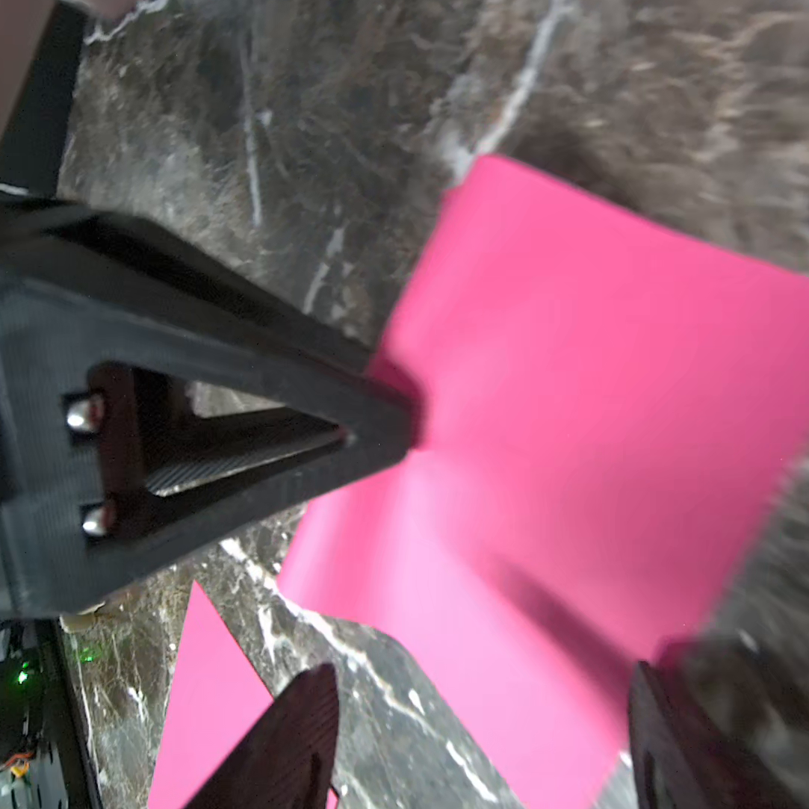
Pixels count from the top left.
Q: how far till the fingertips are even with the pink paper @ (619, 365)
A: Approx. 3.5 cm
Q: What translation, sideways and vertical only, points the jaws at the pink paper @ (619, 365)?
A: Right 2.9 cm and up 4.7 cm
